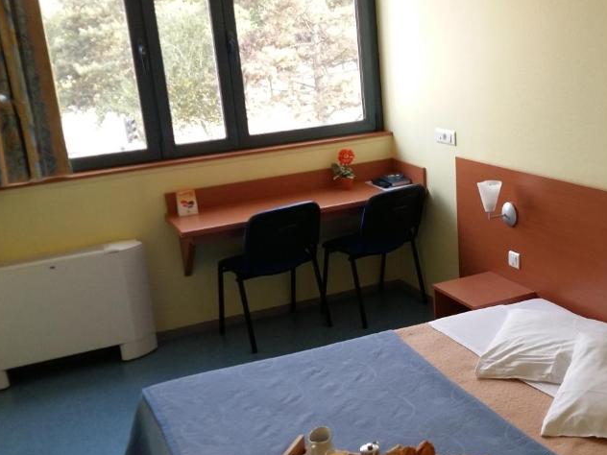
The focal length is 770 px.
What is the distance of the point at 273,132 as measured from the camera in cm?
474

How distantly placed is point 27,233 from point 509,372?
2742 millimetres

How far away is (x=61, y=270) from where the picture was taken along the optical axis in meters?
4.12

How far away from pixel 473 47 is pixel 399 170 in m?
1.18

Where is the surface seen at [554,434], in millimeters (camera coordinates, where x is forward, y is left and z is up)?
(2355, -798, -659)

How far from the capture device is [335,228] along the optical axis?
15.8 ft

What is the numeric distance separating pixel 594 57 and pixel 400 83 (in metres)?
1.77

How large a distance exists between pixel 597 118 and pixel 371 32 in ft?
6.81

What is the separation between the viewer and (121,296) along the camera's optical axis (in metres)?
4.23

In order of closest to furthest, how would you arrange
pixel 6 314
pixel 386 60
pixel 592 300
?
pixel 592 300 < pixel 6 314 < pixel 386 60

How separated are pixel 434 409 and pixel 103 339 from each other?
2270 millimetres

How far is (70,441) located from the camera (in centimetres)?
352

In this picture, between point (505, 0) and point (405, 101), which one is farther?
point (405, 101)

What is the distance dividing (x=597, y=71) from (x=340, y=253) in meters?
2.20

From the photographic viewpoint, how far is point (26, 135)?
409 centimetres

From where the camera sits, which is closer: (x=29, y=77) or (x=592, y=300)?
(x=592, y=300)

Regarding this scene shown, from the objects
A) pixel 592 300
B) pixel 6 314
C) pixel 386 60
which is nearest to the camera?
pixel 592 300

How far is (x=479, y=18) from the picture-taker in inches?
147

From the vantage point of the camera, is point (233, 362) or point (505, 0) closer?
point (505, 0)

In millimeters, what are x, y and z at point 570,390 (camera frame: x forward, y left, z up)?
(2432, -878, -534)

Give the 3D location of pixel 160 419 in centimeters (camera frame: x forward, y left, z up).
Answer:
(272, 50, -68)

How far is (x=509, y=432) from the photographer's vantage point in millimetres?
2391

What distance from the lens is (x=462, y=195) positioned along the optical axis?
163 inches
